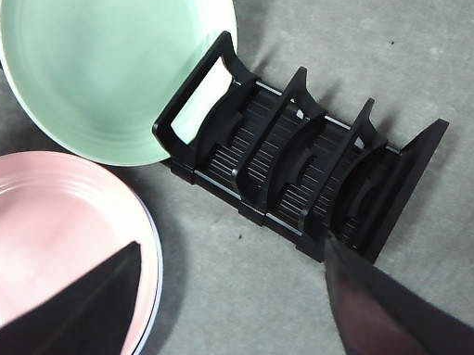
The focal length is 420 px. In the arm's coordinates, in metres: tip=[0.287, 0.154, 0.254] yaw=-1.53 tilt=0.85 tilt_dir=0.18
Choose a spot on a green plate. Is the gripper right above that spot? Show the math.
Green plate: pixel (108, 38)
Going straight down, the gripper lands at: (271, 324)
Offset right in the image ~ -0.118 m
Offset up in the image ~ 0.201 m
Image right, in the arm's axes = (cos(yaw), sin(yaw)) = (cos(-1.53), sin(-1.53)) = (0.041, -0.999)
Image up, in the arm's axes = (-sin(yaw), cos(yaw)) = (0.999, 0.041)
Move = offset right * image right + offset up * image up = -0.118 * (0.041, -0.999) + 0.201 * (0.999, 0.041) = (0.196, 0.126) m
Goal = tip + move = (0.287, 0.154) + (0.196, 0.126) = (0.483, 0.280) m
Distance to move = sqrt(0.196**2 + 0.126**2) = 0.233 m
Lined up (within 0.02 m)? 0.233 >= 0.02, so no
